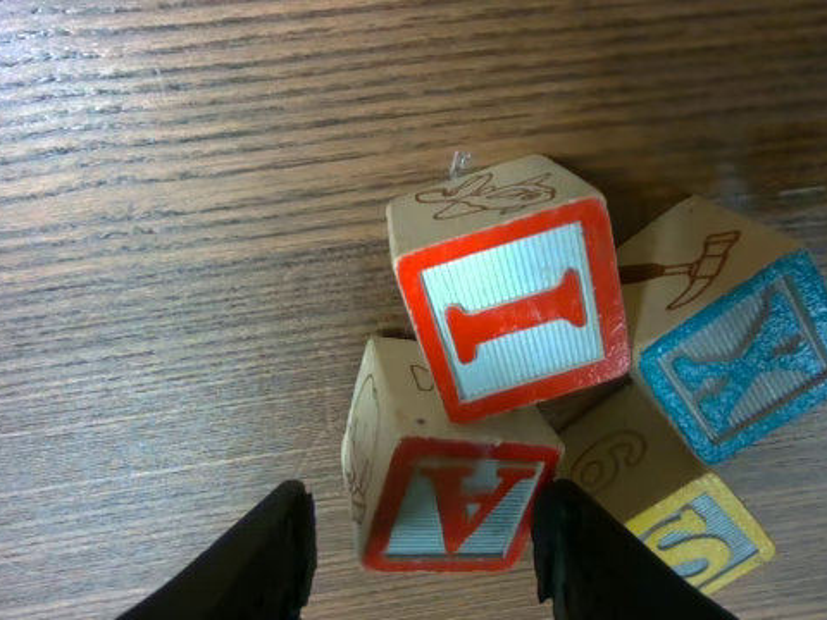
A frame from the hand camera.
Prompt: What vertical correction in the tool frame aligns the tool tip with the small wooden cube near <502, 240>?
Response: Up: 0.048m

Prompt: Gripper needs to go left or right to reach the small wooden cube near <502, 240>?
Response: Right

